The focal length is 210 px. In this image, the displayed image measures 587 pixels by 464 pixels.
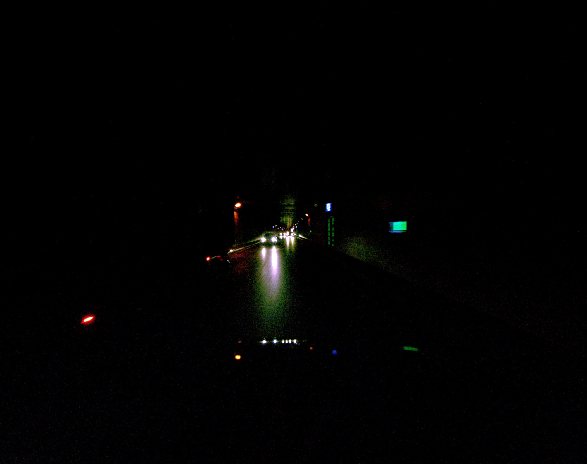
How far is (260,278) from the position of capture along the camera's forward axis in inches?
295

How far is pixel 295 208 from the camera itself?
26635mm

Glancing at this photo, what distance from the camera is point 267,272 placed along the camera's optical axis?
28.3 ft

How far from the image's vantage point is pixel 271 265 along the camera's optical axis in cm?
1030

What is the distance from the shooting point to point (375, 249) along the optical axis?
7083 mm

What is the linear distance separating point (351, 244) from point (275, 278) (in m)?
4.43

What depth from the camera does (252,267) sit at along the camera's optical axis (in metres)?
9.93

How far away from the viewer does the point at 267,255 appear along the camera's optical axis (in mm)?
14639

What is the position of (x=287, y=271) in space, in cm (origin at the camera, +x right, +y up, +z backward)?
(-29, -157, -876)

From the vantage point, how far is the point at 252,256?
1449 centimetres

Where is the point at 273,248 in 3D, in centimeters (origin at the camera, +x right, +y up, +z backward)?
(-218, -142, -2105)

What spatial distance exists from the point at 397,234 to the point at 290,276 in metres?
3.96

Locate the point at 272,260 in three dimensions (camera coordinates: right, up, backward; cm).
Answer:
(-129, -153, -1219)

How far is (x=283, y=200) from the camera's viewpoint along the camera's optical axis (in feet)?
65.0
